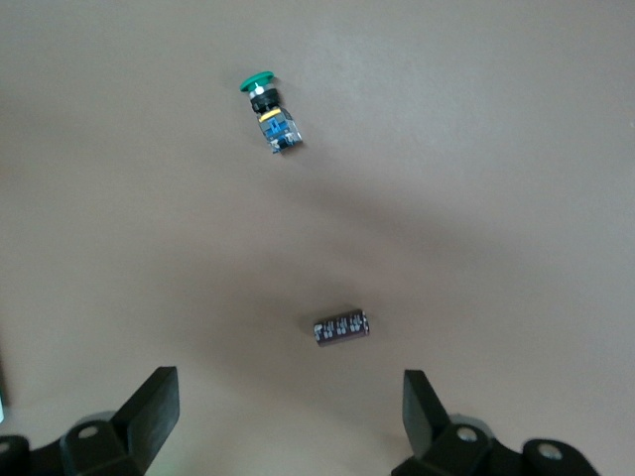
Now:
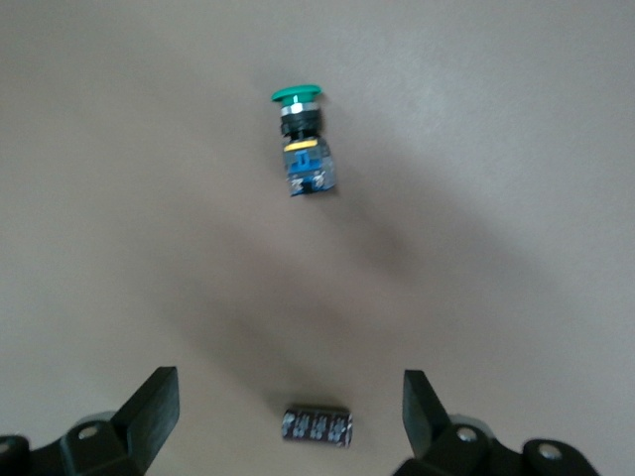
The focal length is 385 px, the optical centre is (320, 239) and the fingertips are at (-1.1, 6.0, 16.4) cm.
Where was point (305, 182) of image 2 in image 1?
[280, 140]
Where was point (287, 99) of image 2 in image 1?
[251, 86]
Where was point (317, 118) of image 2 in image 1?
[275, 94]
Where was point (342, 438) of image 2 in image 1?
[362, 328]
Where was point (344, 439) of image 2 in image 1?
[364, 328]
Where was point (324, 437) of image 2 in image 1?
[348, 331]
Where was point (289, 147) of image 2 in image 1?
[261, 118]
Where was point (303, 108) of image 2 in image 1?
[264, 89]
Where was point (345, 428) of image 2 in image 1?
[362, 321]
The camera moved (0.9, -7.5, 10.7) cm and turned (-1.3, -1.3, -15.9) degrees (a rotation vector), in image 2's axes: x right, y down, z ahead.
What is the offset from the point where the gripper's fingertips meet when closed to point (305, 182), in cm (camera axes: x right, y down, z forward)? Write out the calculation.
Same point in image 1: (280, 140)
Lens distortion: small
Corrected for the turn = (280, 140) rotated by (1.3, 1.3, 15.9) degrees = (318, 125)
Shift in y = 125 − 182 = -57 px
Pixels from centre = 125 − 239 = -114 px
Depth = (focal length × move down − pixels from centre × move ahead) ÷ shift = (385 × (-7.5) − (-114) × 10.7) ÷ (-57) = (-2887.5 − (-1219.8)) ÷ (-57) = -1667.7 ÷ (-57) = 29.3 cm
Right of the camera = (x − centre x) × depth ÷ focal length = (305 − 320) × 29.3 ÷ 385 = -1.1 cm
Down from the camera = (y − centre y) × depth ÷ focal length = (182 − 239) × 29.3 ÷ 385 = -4.3 cm
From the fingertips = (right, down, depth) − fingertips = (-1.1, -4.3, 29.3) − (-1.1, 6.0, 16.4) = (0.0, -10.3, 12.9) cm
Would the fingertips close on that exact spot? no
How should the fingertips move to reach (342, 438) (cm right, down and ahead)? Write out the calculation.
Same point in image 1: (362, 328)
Lens distortion: small
Corrected for the turn = (362, 328) rotated by (1.3, 1.3, 15.9) degrees = (346, 328)
Shift in y = 328 − 438 = -110 px
Pixels from centre = 328 − 239 = 89 px
Depth = (focal length × move down − pixels from centre × move ahead) ÷ shift = (385 × (-7.5) − 89 × 10.7) ÷ (-110) = (-2887.5 − 952.3) ÷ (-110) = -3839.8 ÷ (-110) = 34.9 cm
Right of the camera ≈ 2.1 cm
Down from the camera ≈ 18.2 cm
From the fingertips = (right, down, depth) − fingertips = (2.1, 18.2, 34.9) − (-1.1, 6.0, 16.4) = (3.2, 12.2, 18.5) cm
Would the fingertips close on that exact spot? no
